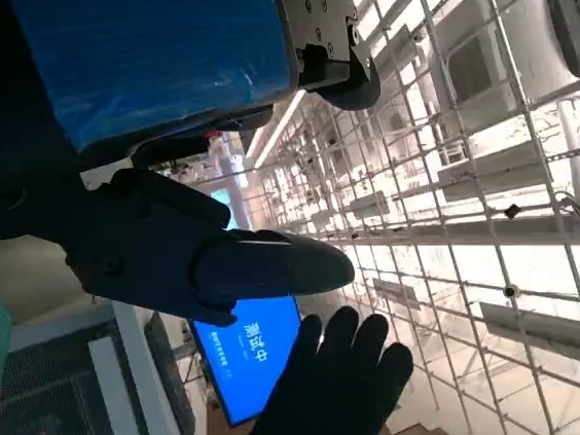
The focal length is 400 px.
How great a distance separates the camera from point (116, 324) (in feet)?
3.404

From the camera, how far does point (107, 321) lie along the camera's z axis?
42.29 inches

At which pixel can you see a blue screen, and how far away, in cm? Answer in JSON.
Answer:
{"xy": [254, 370], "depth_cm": 110.3}

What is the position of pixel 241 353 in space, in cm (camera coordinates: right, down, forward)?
(-13.1, 36.7, 109.9)

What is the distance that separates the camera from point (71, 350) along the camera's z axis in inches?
41.87

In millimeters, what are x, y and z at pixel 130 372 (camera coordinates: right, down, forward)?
(-398, 387, 1016)

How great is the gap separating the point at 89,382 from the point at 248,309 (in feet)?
1.479

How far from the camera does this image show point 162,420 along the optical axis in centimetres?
100.4

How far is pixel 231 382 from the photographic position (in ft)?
3.582

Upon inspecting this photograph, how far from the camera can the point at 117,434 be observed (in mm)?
992

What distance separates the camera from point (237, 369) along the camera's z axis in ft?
3.592

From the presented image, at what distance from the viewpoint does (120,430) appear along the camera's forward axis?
993 mm
